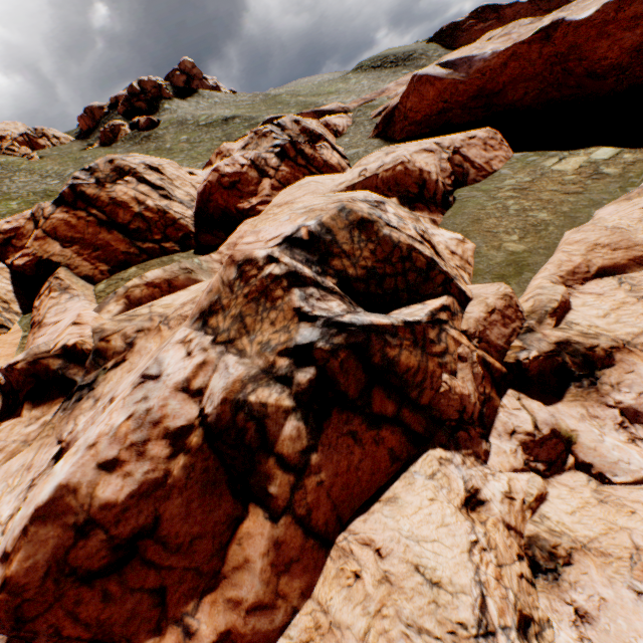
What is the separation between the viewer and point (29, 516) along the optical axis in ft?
20.8

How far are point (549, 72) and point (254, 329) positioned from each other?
36.9 m

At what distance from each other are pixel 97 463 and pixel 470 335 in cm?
1046

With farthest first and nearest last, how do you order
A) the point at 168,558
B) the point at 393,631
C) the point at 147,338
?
1. the point at 147,338
2. the point at 168,558
3. the point at 393,631

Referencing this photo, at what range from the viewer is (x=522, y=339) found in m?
10.8

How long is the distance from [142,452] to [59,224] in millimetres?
26170

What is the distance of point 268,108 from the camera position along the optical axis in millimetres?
60156

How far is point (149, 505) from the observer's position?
6875 millimetres

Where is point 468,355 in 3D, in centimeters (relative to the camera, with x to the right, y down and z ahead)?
(445, 102, 972)

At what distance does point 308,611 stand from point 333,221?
9.99 meters

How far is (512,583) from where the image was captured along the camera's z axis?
6363 millimetres

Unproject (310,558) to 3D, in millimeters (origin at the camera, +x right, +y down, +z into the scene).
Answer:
(-228, 5114, 6949)

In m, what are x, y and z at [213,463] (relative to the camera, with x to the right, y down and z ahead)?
(-2.46, 3.23, 7.31)

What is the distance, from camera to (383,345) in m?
8.23

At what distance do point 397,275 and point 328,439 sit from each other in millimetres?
5708

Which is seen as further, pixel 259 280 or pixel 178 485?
pixel 259 280

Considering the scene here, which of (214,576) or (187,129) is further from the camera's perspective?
(187,129)

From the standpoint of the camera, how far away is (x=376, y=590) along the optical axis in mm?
5914

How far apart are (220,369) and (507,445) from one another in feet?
27.3

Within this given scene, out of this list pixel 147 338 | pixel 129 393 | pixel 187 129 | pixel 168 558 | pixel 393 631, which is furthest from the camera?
pixel 187 129

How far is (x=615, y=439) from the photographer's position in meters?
8.74

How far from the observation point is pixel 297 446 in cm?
736

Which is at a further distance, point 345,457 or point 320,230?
point 320,230
